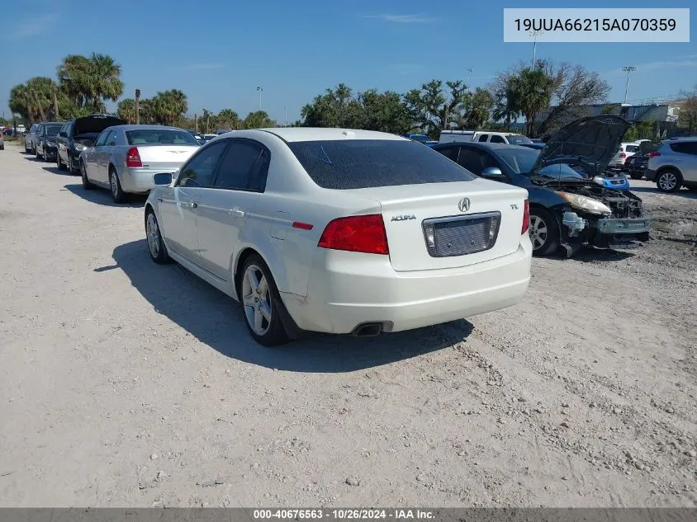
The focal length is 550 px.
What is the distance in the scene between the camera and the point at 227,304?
520 centimetres

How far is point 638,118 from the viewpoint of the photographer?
51.2 m

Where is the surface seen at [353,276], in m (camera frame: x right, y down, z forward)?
(0.03, 0.10, 3.40)

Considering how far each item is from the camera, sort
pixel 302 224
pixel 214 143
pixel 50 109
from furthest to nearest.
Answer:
pixel 50 109 → pixel 214 143 → pixel 302 224

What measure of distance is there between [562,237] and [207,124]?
183ft

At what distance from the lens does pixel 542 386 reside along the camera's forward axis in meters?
3.65

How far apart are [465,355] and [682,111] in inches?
2090

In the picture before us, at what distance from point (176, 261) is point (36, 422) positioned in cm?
282

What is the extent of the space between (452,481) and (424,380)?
1.07 meters

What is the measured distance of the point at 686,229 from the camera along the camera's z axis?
10.0 m

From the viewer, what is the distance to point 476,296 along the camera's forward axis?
3.78m

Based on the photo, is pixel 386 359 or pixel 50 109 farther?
pixel 50 109

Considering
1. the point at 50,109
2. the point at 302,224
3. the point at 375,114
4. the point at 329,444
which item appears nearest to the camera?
the point at 329,444

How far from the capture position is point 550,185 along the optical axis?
7584 mm

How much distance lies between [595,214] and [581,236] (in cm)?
32

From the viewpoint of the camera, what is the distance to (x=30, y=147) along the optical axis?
29315mm

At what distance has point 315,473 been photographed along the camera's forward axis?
9.03ft

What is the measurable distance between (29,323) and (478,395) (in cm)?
378

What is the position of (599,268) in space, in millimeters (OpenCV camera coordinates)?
(3158, 93, 6959)

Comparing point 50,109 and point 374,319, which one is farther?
point 50,109

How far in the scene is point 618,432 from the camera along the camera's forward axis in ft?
10.2

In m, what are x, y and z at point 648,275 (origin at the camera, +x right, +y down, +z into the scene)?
(3.59, 0.18, 6.62)

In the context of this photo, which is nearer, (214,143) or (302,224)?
(302,224)
